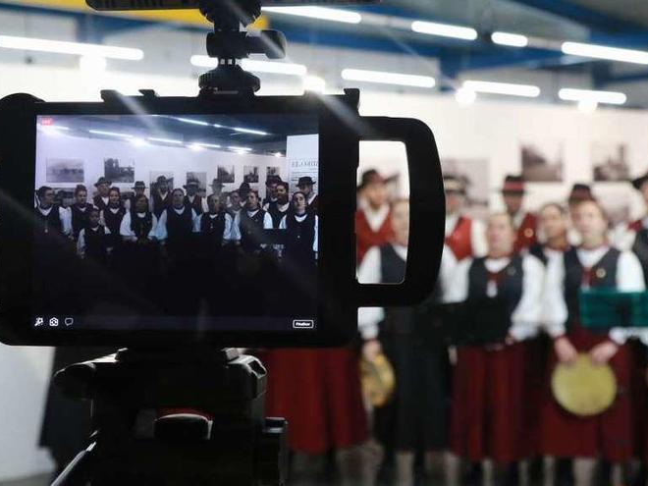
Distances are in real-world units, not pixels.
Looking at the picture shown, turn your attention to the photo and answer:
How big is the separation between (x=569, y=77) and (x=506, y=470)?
2597 mm

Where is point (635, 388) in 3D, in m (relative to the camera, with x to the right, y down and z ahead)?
(1.57, 0.73, 4.54)

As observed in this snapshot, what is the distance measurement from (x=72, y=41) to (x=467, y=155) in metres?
2.30

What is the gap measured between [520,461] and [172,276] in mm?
4105

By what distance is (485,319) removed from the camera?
15.1ft

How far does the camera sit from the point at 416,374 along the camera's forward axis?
477cm

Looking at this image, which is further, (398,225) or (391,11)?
(391,11)

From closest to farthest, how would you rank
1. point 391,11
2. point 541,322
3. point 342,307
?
point 342,307, point 541,322, point 391,11

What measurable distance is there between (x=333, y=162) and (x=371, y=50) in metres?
5.29

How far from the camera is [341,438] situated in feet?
15.8

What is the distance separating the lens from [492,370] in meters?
4.63

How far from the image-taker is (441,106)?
505 centimetres

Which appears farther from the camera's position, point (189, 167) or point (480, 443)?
point (480, 443)

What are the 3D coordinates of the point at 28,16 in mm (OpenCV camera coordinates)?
(-1657, -1276, 5223)

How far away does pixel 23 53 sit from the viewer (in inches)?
195

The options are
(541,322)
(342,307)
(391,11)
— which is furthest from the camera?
(391,11)

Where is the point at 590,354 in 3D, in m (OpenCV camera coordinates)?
(1.32, 0.56, 4.49)

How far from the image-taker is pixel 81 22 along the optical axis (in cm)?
548

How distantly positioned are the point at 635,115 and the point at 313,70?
2.08 meters

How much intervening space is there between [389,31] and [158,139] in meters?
5.41

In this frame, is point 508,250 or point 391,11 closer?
point 508,250

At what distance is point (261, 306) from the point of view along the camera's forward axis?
1044mm

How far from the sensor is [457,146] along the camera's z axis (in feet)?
16.4
